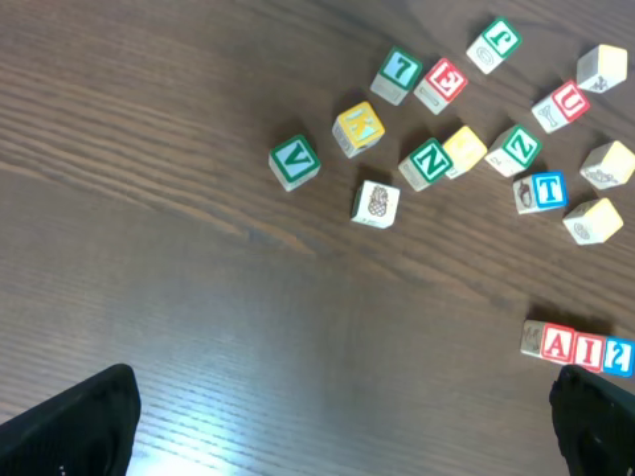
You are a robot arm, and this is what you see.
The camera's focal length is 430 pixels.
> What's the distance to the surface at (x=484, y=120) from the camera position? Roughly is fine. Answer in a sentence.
From the viewpoint of this photo, the surface at (x=484, y=120) is 39cm away.
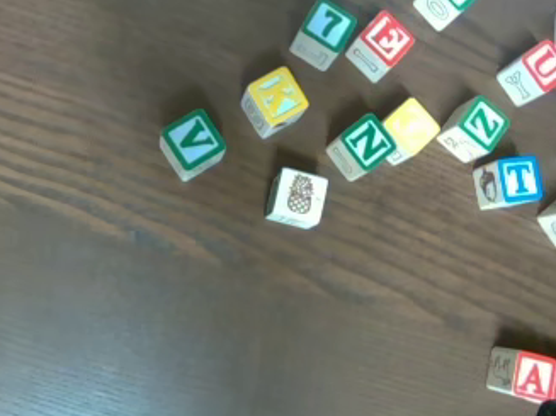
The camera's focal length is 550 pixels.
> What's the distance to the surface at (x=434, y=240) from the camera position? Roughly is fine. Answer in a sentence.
From the viewpoint of this photo, the surface at (x=434, y=240) is 39cm away.
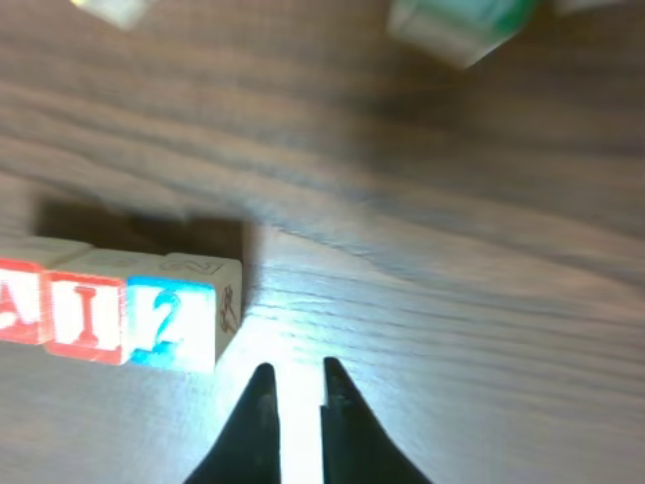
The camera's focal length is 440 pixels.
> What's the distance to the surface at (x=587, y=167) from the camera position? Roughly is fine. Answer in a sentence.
From the viewpoint of this photo, the surface at (x=587, y=167) is 14cm away.
